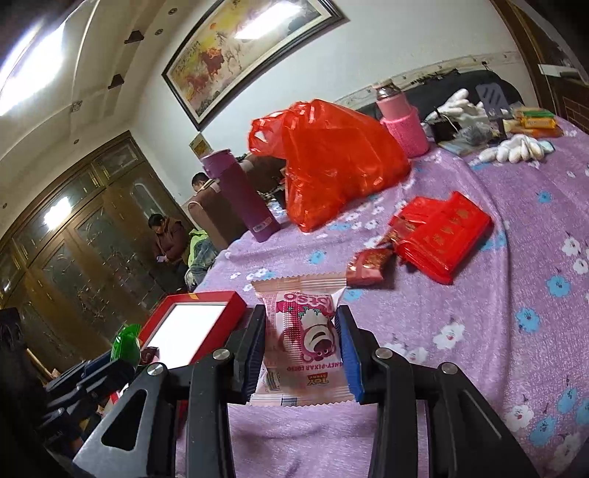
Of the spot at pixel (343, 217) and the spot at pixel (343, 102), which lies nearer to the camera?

spot at pixel (343, 217)

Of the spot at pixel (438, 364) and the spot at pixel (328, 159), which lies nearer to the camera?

spot at pixel (438, 364)

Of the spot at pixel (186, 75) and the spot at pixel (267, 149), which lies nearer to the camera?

spot at pixel (267, 149)

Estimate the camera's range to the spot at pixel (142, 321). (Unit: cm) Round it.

244

